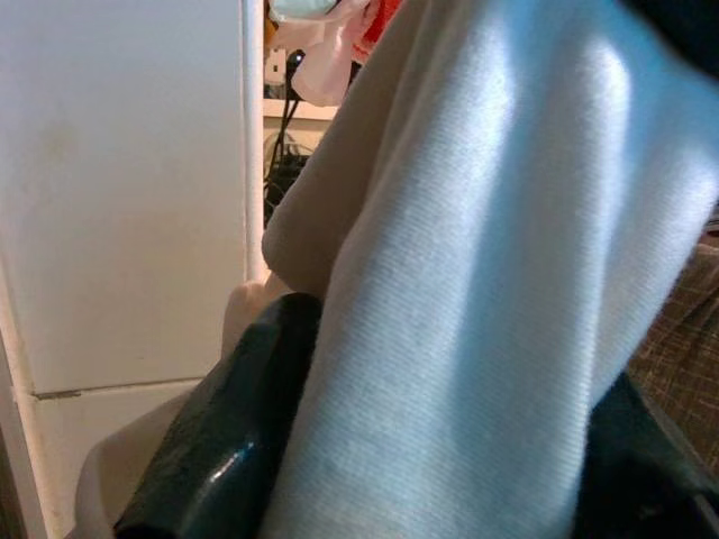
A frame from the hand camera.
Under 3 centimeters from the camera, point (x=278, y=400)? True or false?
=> false
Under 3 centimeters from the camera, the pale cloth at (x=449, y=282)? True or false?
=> false
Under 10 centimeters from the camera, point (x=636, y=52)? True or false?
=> true
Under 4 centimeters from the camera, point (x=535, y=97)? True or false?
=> false
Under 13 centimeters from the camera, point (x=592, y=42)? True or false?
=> true
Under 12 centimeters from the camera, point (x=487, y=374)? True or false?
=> true
